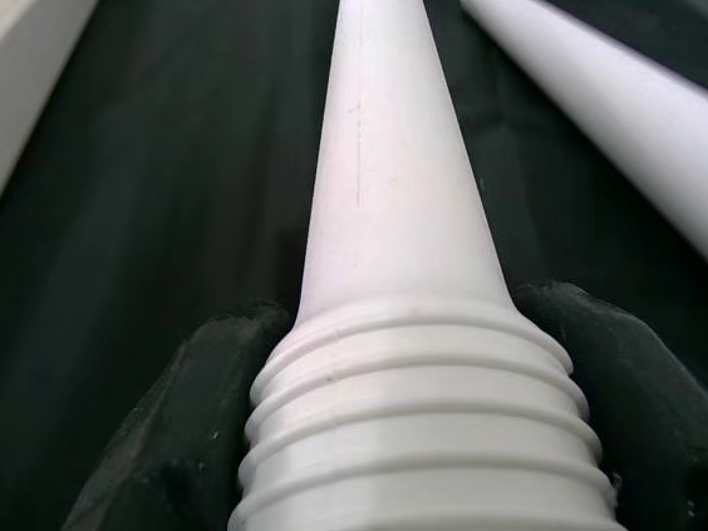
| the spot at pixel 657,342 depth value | 6.7 cm |
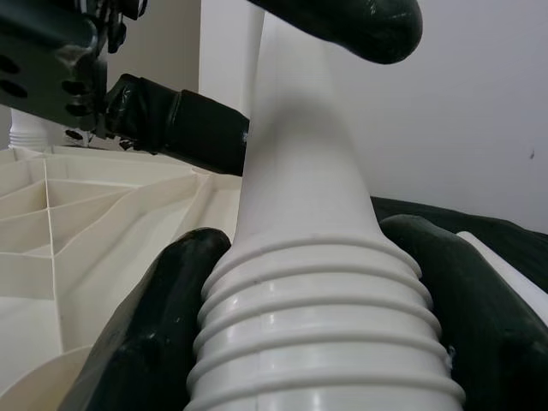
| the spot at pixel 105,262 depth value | 25.9 cm |
